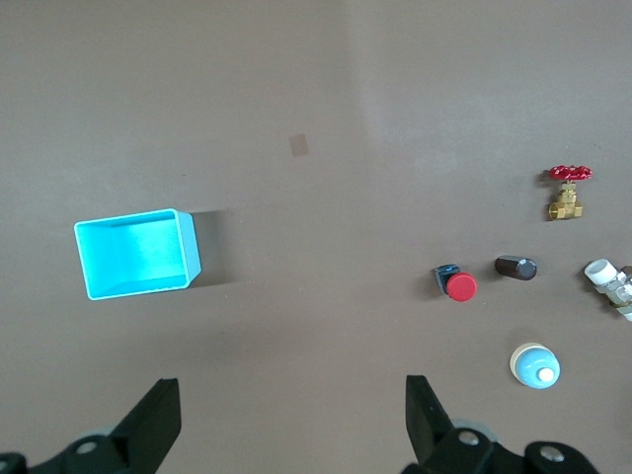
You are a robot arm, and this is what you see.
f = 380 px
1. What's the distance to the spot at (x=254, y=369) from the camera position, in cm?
59.6
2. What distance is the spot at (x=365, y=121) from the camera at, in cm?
55.1
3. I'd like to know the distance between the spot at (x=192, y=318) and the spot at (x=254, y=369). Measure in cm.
12.5
